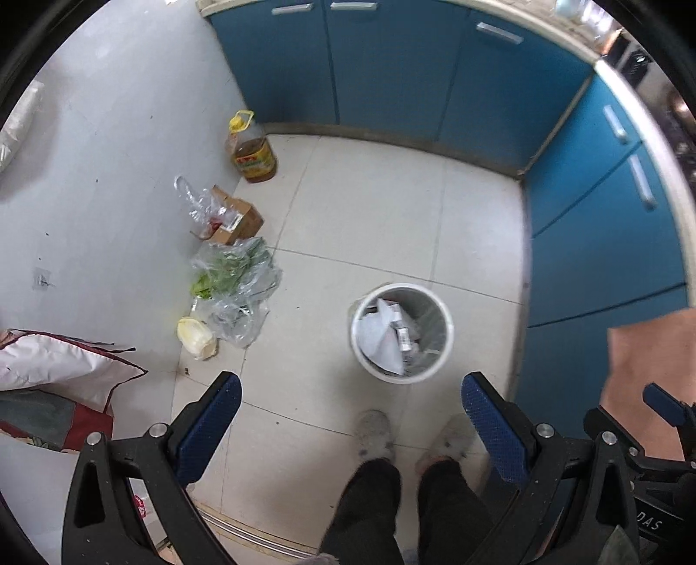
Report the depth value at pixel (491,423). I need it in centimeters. 8.2 centimeters.
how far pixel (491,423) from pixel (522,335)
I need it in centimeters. About 88.8 centimeters, straight-line.
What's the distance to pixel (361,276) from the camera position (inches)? Close to 36.7 inches.
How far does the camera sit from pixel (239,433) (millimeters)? The camera is 835 millimeters from pixel (239,433).
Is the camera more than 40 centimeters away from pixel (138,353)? Yep
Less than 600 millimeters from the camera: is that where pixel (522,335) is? Nope
